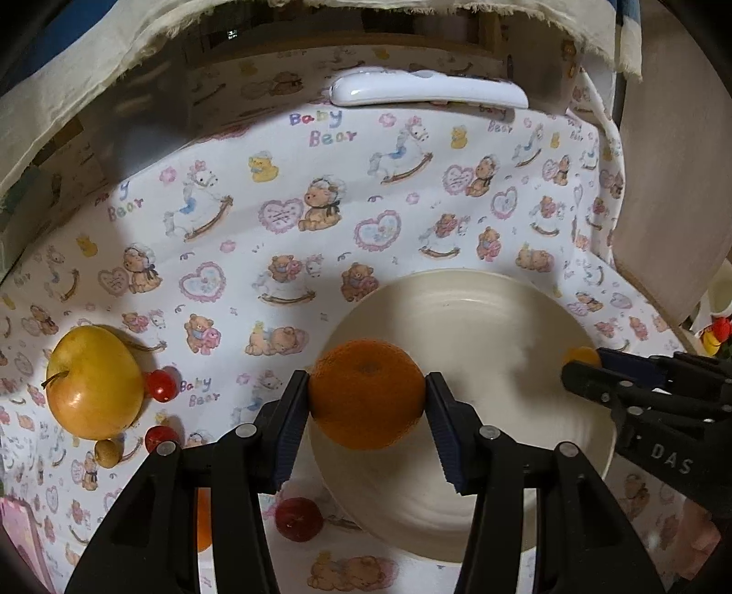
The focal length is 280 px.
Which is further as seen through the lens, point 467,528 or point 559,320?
point 559,320

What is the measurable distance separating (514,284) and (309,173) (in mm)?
166

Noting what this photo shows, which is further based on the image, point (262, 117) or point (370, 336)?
point (370, 336)

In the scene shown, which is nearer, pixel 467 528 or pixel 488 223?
pixel 467 528

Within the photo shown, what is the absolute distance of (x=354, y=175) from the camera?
0.163m

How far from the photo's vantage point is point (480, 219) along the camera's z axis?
232 mm

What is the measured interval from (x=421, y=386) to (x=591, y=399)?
10.0cm

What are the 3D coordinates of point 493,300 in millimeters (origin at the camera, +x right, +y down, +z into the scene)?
(98, -3, 198)

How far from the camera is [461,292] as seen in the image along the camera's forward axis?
0.203 metres

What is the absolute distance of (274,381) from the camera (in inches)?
7.26

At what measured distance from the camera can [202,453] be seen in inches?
2.75

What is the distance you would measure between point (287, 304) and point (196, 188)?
111 mm

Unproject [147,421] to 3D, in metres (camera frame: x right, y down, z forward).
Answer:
(-0.171, 0.092, 0.158)

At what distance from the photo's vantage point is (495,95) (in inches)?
5.28

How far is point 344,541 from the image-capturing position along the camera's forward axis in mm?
112

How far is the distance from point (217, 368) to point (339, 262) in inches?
4.89

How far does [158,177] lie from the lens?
0.377 ft

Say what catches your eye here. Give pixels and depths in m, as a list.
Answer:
- round orange citrus fruit (366, 393): 0.101 m
